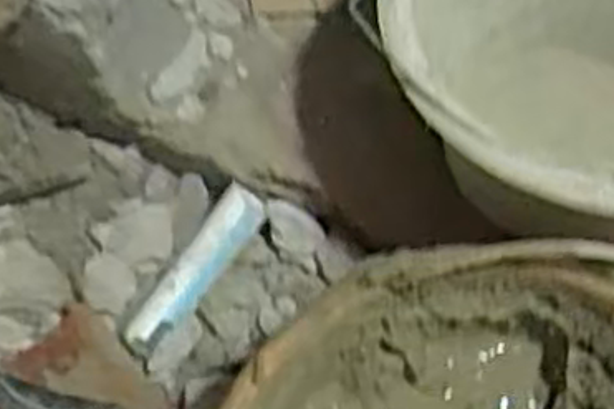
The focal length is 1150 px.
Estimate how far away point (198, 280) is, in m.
0.777
